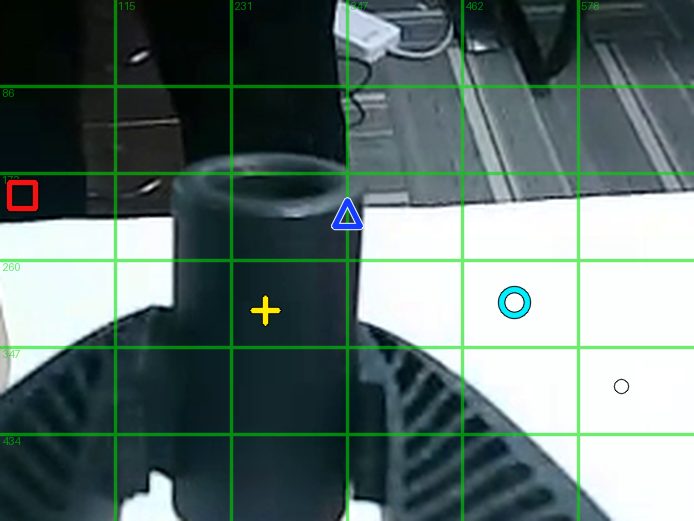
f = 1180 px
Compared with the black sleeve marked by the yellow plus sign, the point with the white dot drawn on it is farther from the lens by thirty-one centimetres.
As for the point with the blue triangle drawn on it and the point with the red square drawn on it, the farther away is the point with the red square drawn on it.
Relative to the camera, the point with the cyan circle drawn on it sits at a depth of forty-seven centimetres.
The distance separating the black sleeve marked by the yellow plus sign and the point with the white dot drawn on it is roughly thirty-three centimetres.
